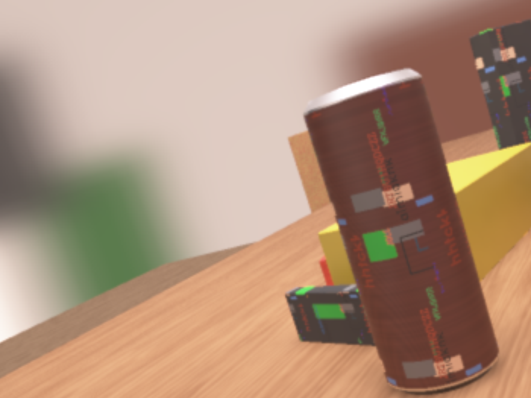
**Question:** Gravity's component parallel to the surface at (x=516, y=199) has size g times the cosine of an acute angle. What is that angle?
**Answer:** Approximately 0°.

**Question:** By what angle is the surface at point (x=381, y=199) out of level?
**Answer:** Approximately 90°.

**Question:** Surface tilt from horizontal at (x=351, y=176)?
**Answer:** Approximately 90°.

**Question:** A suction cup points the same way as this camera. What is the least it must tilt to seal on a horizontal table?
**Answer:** Approximately 87°.

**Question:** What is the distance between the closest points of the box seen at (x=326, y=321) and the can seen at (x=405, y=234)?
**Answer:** Approximately 0.032 m.

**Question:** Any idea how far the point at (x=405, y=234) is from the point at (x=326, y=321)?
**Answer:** Approximately 0.134 m.

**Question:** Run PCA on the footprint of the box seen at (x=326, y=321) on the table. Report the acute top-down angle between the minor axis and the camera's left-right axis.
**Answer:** Approximately 36°.

